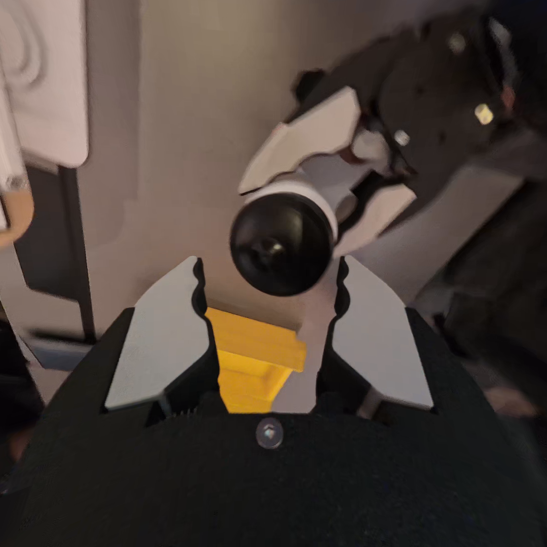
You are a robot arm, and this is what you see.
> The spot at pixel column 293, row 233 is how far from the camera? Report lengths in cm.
13.2 centimeters.
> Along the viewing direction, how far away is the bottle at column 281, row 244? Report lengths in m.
0.135 meters.
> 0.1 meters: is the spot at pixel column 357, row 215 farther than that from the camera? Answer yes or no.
Yes.
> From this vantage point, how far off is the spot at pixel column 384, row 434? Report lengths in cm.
4.9 centimeters.
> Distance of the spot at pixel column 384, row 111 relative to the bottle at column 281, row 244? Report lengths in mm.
94 millimeters.
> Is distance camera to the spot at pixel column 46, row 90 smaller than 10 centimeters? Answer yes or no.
No.
